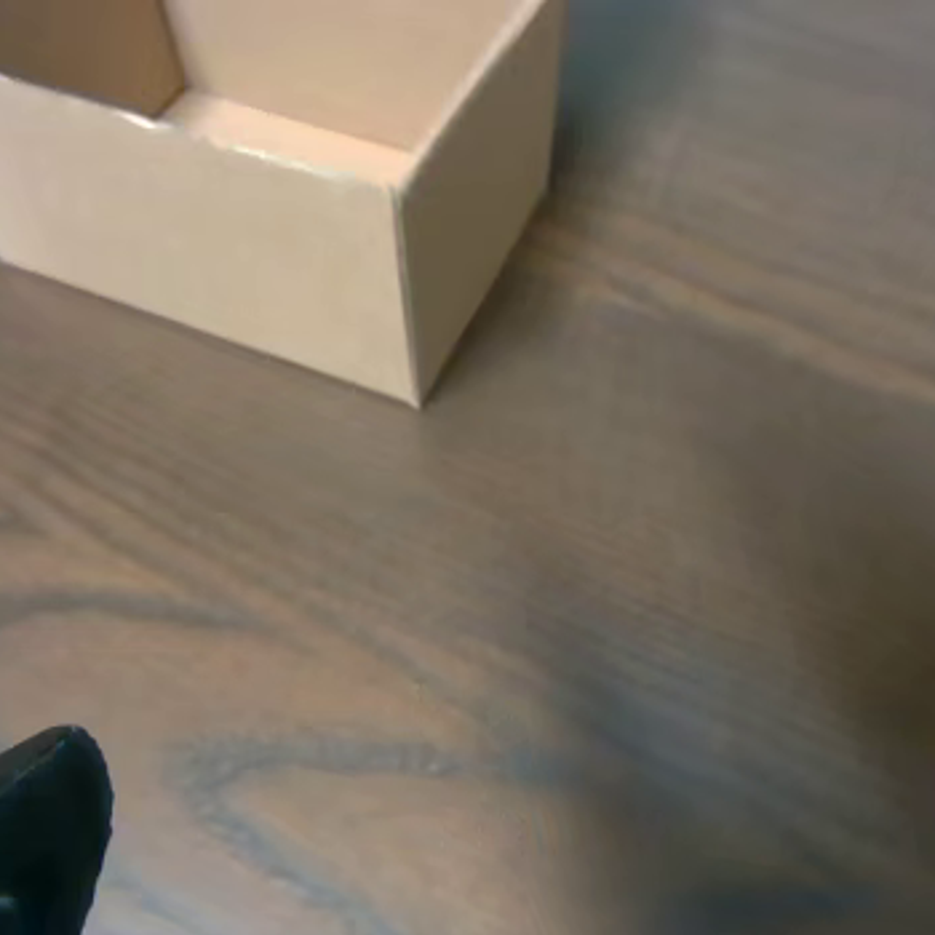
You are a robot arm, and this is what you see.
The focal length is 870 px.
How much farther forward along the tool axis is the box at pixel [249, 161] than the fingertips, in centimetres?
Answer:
19.2
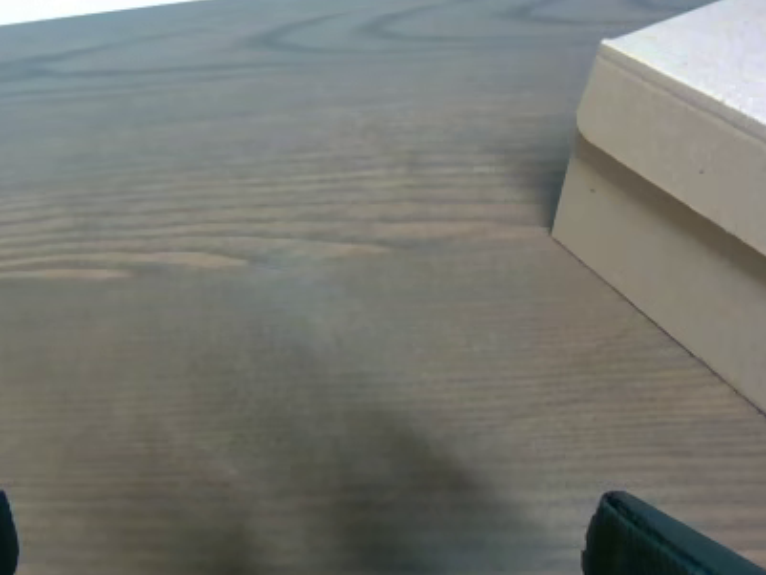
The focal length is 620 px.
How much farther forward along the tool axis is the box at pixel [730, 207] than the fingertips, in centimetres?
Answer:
13.1
